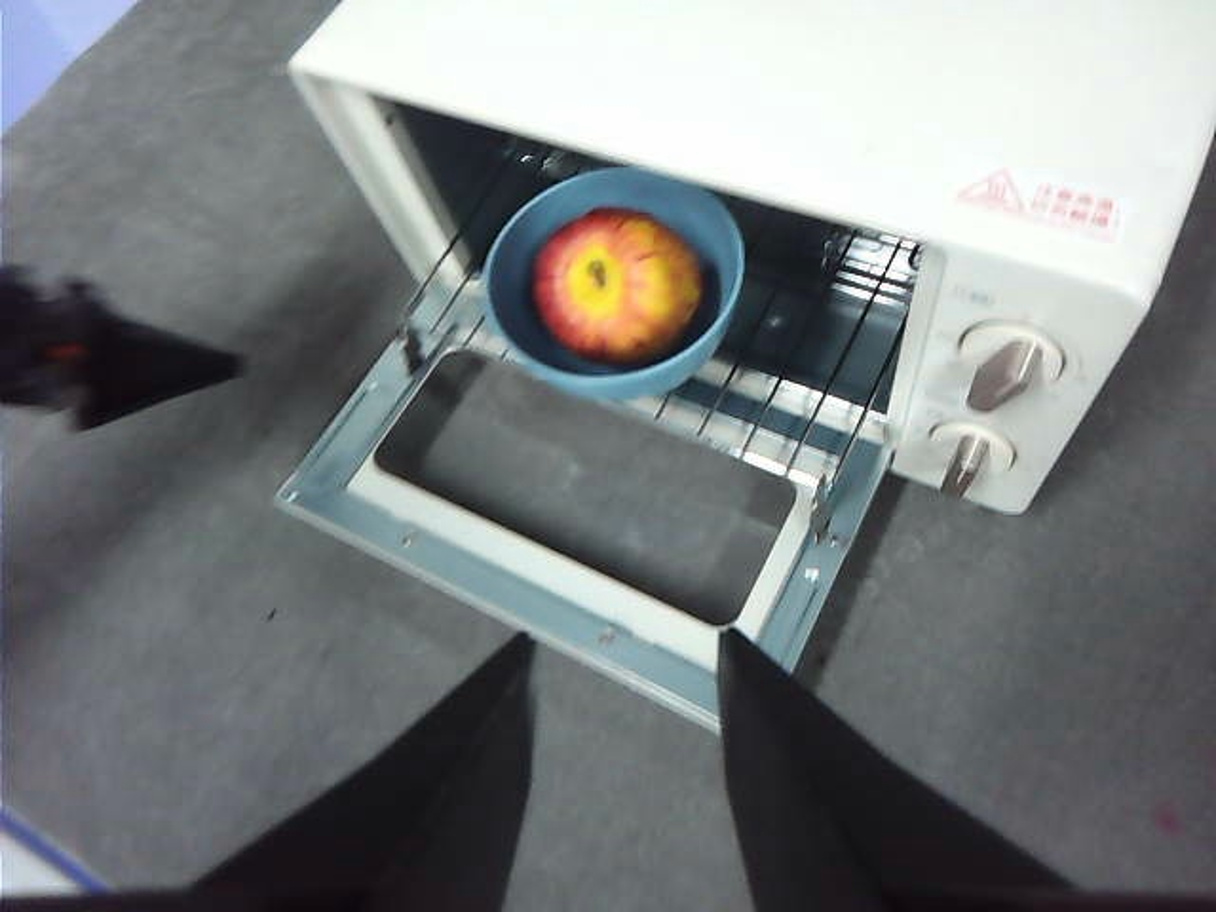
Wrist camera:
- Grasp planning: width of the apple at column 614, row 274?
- ~7.4 cm.
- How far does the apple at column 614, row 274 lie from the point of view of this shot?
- ~36.6 cm.
